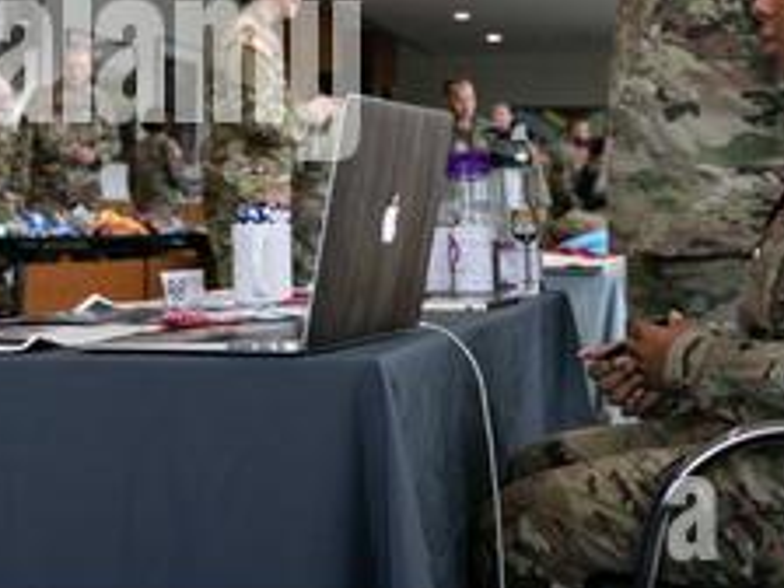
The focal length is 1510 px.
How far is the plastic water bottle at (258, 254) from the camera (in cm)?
201.6
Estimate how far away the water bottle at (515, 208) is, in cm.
235.7
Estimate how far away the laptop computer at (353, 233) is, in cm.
145.0
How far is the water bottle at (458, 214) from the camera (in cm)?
226.2
